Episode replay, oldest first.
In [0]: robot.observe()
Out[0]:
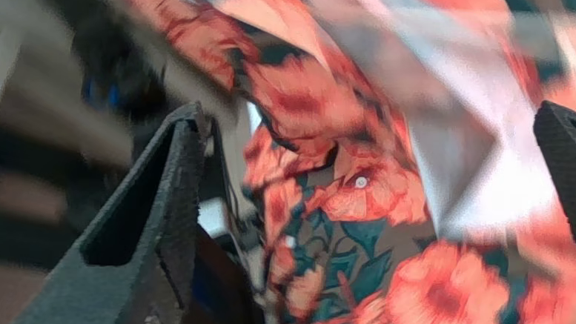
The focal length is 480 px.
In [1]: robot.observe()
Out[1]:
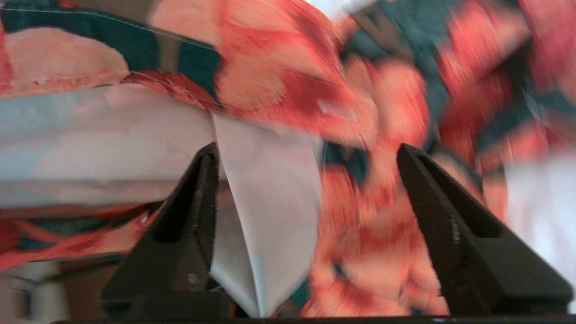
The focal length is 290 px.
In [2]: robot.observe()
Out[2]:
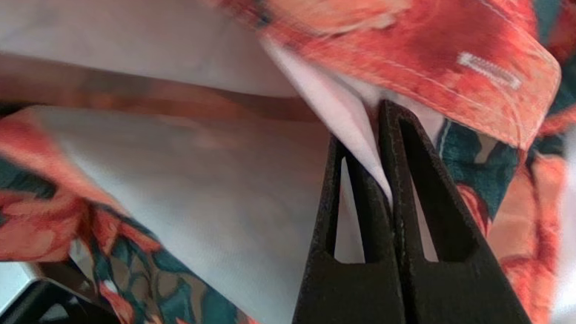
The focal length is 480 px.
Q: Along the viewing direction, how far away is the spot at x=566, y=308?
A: ~19.2 centimeters
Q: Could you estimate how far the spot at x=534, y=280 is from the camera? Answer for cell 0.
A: ~35.1 centimeters
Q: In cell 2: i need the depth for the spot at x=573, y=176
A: ~19.0 centimeters
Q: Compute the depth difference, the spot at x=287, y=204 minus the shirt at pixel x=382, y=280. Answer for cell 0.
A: ~14.7 centimeters
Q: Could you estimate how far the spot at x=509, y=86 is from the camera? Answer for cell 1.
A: ~18.1 centimeters
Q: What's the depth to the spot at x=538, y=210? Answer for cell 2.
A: ~19.7 centimeters
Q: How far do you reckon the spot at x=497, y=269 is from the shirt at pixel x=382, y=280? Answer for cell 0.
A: ~11.1 centimeters
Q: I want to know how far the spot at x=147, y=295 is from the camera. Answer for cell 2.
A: ~36.7 centimeters
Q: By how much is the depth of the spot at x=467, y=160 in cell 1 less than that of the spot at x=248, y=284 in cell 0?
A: 42.3 centimeters
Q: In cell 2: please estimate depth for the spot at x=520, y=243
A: ~20.1 centimeters
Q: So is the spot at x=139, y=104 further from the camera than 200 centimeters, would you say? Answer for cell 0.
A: no
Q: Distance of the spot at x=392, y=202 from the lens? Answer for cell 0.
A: ~48.0 centimeters
